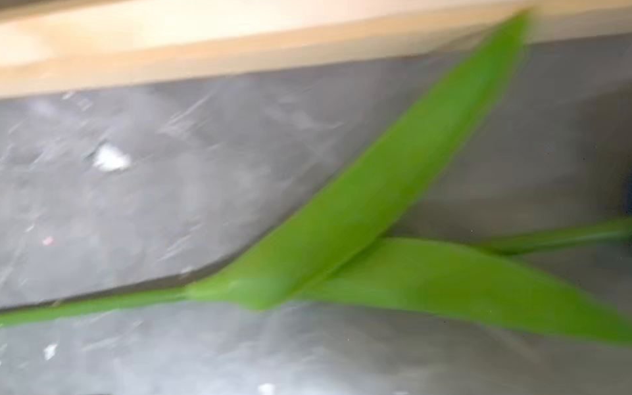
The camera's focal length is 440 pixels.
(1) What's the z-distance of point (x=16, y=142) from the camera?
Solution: ~159 mm
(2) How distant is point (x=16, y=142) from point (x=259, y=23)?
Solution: ~117 mm
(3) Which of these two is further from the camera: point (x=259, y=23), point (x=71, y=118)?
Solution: Point (x=71, y=118)
